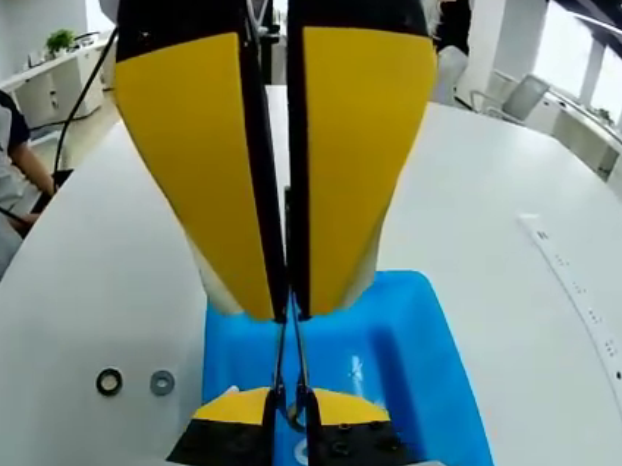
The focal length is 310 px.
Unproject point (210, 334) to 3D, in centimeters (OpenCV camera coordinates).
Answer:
(-4.6, 4.6, 13.1)

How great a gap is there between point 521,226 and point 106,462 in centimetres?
45.0

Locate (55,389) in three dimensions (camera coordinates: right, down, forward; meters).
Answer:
(-0.165, 0.099, 0.129)

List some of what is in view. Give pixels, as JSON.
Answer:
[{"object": "tweezers", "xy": [289, 340]}]

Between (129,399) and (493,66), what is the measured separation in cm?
405.8

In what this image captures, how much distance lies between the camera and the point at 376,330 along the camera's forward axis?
192 millimetres

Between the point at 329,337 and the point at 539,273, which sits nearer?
the point at 329,337

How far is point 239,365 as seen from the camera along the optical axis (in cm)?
16.8

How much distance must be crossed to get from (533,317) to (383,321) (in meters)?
0.155

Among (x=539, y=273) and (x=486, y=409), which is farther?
(x=539, y=273)

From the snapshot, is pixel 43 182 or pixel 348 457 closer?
pixel 348 457

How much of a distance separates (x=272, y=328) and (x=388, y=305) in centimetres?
7.2

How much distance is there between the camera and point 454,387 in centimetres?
12.5

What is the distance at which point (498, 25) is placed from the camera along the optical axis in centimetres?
254.9

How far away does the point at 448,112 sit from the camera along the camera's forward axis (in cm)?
64.0

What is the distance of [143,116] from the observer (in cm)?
3.9

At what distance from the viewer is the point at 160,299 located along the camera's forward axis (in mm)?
198

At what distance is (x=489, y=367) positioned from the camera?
182 millimetres
